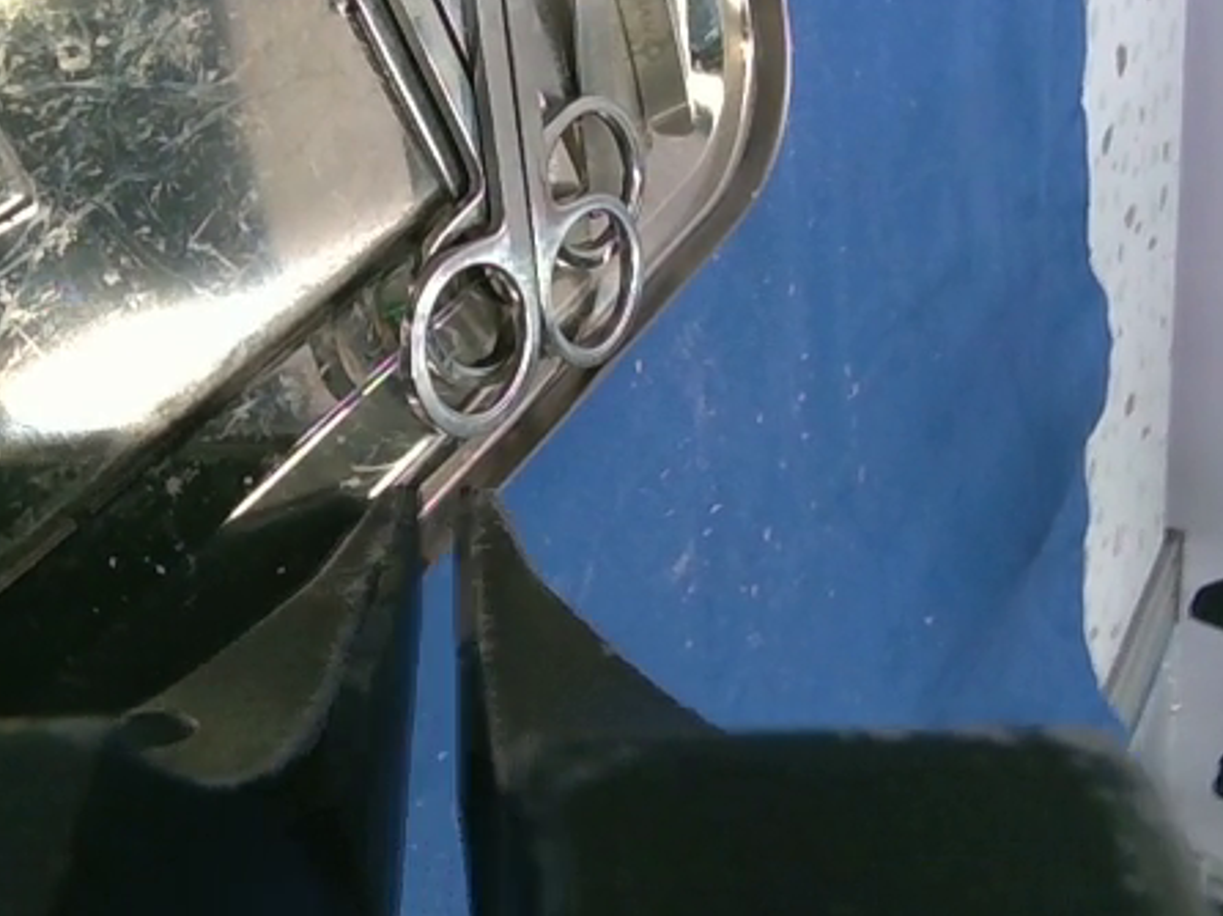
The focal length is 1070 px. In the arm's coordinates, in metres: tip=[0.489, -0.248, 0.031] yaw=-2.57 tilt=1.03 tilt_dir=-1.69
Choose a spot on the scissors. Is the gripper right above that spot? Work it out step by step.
Scissors: pixel (541, 229)
Going straight down, the gripper lands at: (392, 484)
Offset right in the picture ~ 0.026 m
Offset up in the picture ~ 0.035 m
Picture right, in the arm's axes = (cos(yaw), sin(yaw)) = (cos(-2.57), sin(-2.57)) = (-0.841, -0.541)
Picture up, in the arm's axes = (-sin(yaw), cos(yaw)) = (0.541, -0.841)
Move = offset right * picture right + offset up * picture up = 0.026 * (-0.841, -0.541) + 0.035 * (0.541, -0.841) = (-0.003, -0.044) m
New position = tip + move = (0.489, -0.248) + (-0.003, -0.044) = (0.486, -0.292) m
Length of the move = sqrt((-0.003)**2 + (-0.044)**2) = 0.044 m
Lined up (within 0.02 m)? 0.044 >= 0.02, so no
